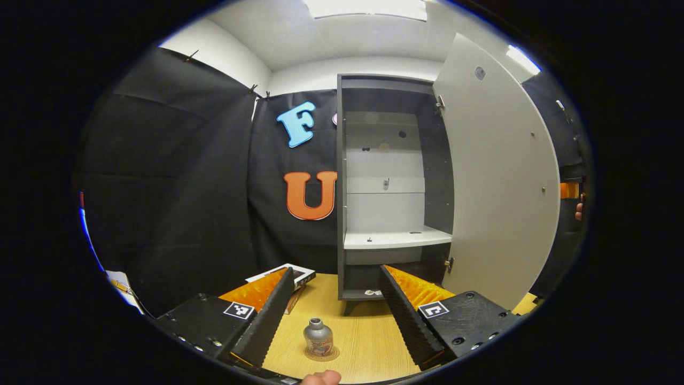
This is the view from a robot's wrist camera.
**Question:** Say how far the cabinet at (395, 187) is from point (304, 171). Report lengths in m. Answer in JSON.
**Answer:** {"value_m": 0.511}

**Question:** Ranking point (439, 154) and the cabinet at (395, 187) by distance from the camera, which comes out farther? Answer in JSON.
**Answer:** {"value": "cabinet at (395, 187)"}

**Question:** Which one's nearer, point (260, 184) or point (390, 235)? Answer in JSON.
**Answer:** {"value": "point (390, 235)"}

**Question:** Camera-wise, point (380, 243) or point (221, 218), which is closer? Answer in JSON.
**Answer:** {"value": "point (380, 243)"}

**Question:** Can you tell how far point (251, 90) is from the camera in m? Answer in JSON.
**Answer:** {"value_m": 0.858}

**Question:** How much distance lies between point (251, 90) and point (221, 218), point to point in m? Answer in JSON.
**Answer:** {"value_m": 0.974}

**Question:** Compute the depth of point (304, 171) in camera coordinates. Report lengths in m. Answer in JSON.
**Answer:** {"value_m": 0.941}

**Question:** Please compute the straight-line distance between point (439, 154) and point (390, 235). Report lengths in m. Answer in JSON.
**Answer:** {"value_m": 0.373}

